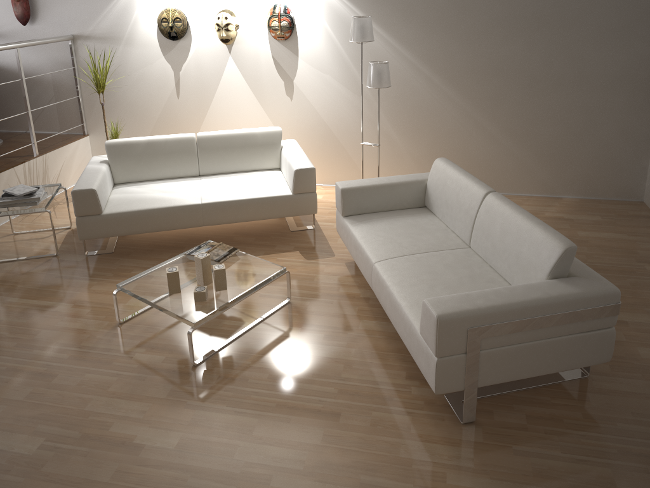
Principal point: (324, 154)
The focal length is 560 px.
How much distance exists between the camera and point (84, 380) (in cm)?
285

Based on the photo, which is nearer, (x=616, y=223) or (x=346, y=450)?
(x=346, y=450)

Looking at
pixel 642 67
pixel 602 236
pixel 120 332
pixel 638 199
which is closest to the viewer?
pixel 120 332

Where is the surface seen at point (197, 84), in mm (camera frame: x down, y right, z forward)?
(-697, -1273, 5532)

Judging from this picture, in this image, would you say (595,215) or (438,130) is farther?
(438,130)

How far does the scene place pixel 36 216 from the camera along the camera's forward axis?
4.96 metres

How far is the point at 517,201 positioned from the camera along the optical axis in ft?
16.5

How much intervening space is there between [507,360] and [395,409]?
576 millimetres

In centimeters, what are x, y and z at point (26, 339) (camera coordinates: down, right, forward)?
(106, -172, 321)

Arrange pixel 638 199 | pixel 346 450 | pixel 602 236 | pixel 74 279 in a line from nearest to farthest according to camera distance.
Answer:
pixel 346 450 → pixel 74 279 → pixel 602 236 → pixel 638 199

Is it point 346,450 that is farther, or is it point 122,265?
point 122,265

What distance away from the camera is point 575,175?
5.02 meters

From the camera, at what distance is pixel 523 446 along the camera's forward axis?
2379mm

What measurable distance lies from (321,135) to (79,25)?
8.85 feet

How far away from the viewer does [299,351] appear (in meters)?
3.04

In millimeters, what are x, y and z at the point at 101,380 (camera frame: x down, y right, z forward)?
(1155, -1145, 2852)

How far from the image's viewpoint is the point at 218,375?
286 centimetres

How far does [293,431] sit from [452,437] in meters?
0.70

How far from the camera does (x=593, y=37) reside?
4660 mm

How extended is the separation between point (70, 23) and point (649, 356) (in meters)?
5.60

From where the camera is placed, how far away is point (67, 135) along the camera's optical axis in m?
5.93

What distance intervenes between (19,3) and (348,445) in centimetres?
530

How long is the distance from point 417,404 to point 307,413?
1.72ft
